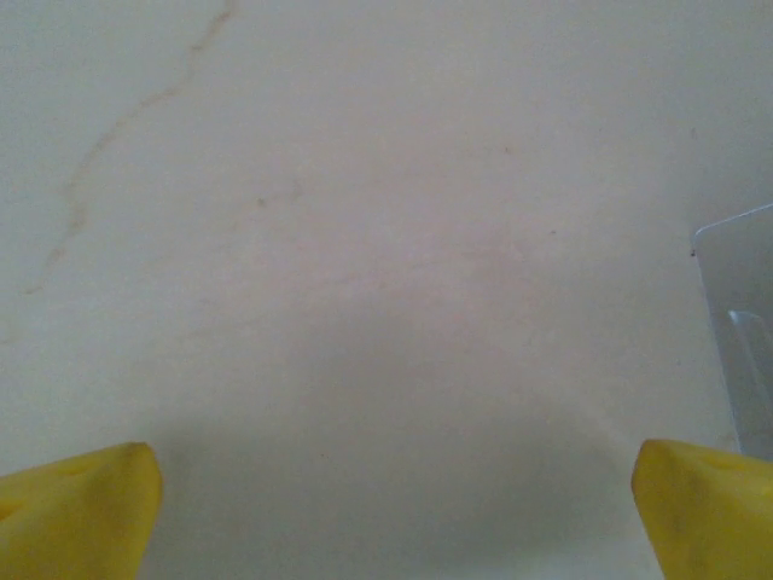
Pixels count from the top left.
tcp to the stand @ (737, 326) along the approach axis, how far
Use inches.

1.4 in in the pointing direction.

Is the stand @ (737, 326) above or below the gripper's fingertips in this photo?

The stand @ (737, 326) appears above the gripper's fingertips in the photo.

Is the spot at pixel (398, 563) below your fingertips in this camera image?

Yes.

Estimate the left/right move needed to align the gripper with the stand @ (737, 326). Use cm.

Best guess: 8.8 cm to the right.

